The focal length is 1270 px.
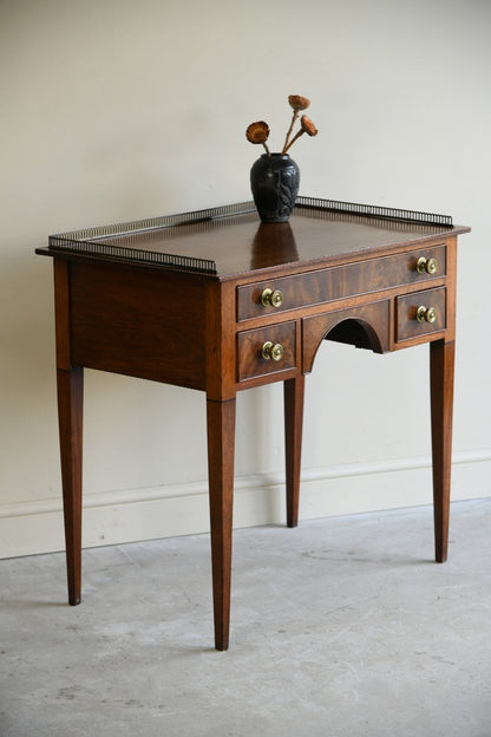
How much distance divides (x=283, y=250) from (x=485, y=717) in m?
1.12

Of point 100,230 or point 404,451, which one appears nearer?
point 100,230

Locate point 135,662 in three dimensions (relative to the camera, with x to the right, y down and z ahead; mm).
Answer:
(-252, 668, 2902)

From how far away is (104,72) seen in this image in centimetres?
336

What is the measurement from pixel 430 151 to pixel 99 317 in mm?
1286

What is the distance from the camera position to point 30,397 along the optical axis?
11.3 ft

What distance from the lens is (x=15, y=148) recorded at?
3.31 meters

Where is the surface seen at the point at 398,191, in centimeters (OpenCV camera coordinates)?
(45, -52, 376)

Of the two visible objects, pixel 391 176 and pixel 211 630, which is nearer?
pixel 211 630

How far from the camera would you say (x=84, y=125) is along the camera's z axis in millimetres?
3371

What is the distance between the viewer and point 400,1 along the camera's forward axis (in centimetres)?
364

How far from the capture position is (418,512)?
3.89 meters

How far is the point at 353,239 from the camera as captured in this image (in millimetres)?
3100

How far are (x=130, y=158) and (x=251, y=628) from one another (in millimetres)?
1292

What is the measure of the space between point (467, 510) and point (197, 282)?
4.90ft

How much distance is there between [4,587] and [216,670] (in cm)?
73

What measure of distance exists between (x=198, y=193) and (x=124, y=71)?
39cm

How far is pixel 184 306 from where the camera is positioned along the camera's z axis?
9.27 feet

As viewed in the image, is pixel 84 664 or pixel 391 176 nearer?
pixel 84 664

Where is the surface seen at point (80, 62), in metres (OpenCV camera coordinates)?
(-0.43, -0.80, 3.33)

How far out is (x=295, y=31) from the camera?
355cm
